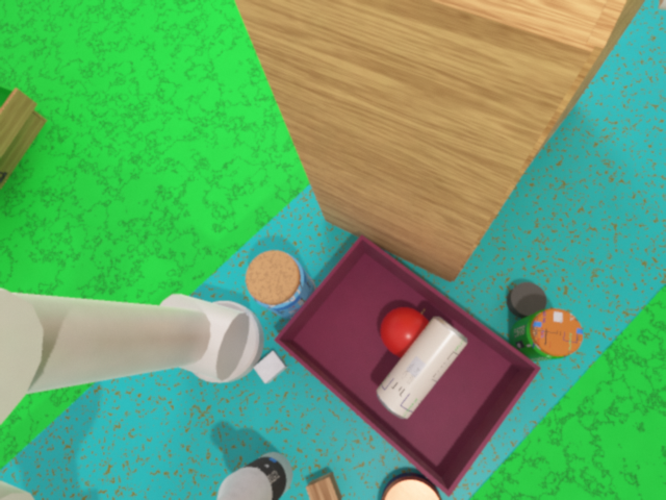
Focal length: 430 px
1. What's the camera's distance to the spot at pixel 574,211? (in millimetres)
roughly 685 millimetres
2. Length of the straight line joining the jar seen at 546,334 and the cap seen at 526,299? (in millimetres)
roughly 104 millimetres
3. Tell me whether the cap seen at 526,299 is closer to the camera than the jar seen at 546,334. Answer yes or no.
no
